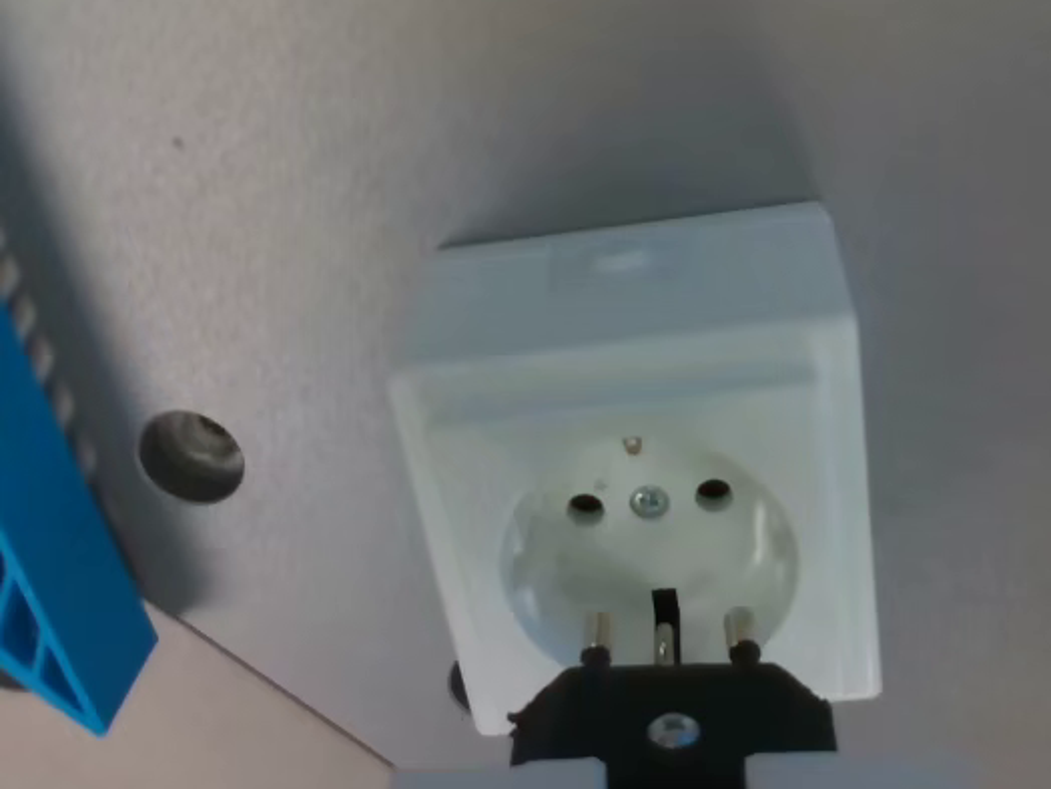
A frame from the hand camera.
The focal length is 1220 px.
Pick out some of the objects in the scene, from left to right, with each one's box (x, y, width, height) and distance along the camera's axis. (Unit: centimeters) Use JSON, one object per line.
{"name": "blue plastic part", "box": [0, 307, 156, 428], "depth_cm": 20.0}
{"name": "white power socket", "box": [391, 205, 490, 530], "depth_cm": 15.4}

